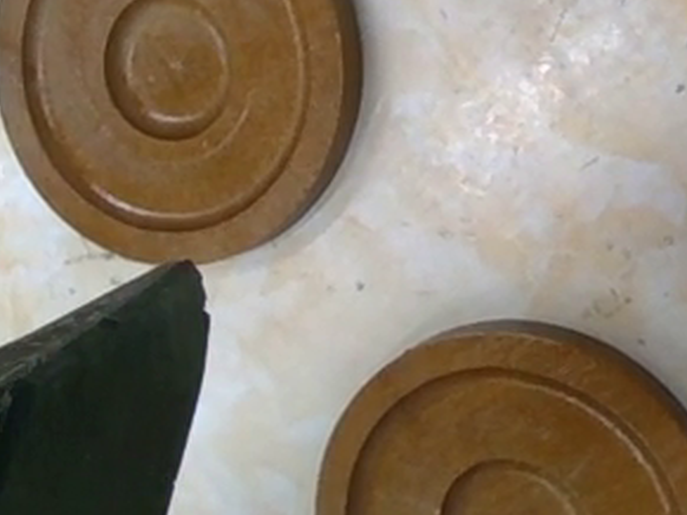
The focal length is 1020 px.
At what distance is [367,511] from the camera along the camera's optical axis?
28.5 cm

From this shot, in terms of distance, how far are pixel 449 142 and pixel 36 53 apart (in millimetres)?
123

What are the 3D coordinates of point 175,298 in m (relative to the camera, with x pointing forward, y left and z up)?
(0.141, 0.021, -0.005)

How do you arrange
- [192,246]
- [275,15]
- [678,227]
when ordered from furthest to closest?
1. [192,246]
2. [275,15]
3. [678,227]

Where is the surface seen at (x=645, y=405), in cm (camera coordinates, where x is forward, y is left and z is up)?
(24.4, -7.3, -3.6)

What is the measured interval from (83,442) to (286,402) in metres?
0.187

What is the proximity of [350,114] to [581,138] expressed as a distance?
62 mm

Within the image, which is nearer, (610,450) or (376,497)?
(610,450)

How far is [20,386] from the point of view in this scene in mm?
103

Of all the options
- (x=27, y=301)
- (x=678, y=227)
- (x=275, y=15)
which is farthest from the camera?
(x=27, y=301)

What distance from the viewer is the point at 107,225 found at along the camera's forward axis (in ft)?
0.995

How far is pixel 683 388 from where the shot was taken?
249mm

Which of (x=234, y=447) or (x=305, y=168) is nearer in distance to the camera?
(x=305, y=168)

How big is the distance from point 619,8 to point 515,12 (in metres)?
0.027

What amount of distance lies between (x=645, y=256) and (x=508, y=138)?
0.046 m

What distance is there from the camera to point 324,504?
288 mm

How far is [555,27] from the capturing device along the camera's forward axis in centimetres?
24.6

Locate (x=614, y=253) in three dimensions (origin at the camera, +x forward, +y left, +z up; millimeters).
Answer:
(250, -68, 1)

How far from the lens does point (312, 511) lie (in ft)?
0.993

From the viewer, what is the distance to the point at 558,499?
263 mm

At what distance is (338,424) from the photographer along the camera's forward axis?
0.922ft

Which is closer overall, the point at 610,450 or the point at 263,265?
the point at 610,450

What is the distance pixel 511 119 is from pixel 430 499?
0.102 m
